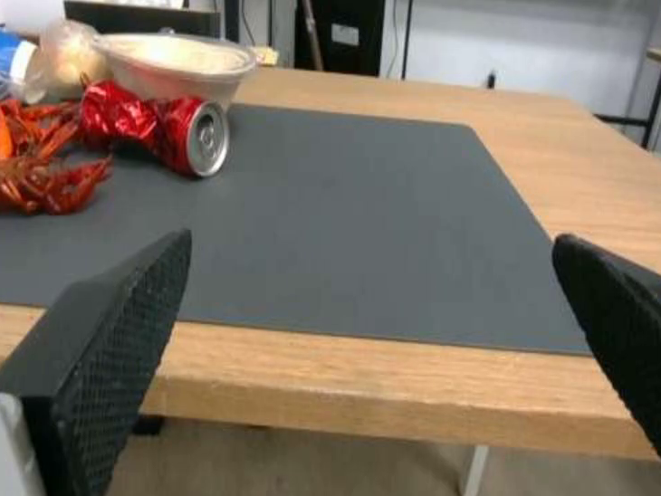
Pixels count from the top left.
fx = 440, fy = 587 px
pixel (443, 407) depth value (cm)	22.9
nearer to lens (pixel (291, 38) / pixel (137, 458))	pixel (137, 458)
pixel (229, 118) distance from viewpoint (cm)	55.4
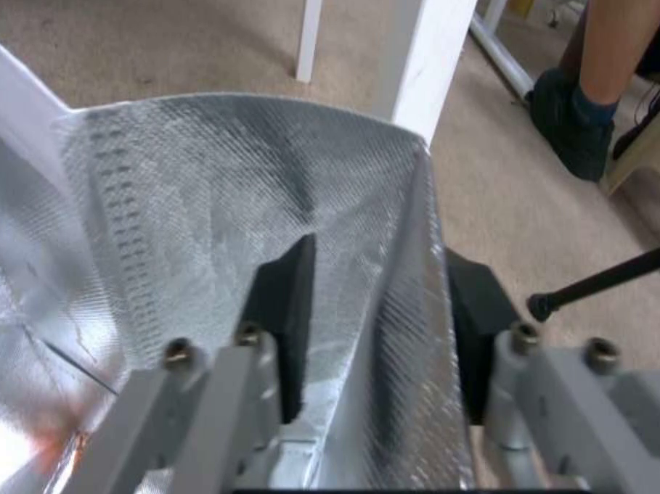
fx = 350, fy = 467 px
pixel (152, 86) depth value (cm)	62.8
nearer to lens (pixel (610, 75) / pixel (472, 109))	pixel (610, 75)
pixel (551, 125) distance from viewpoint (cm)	86.6
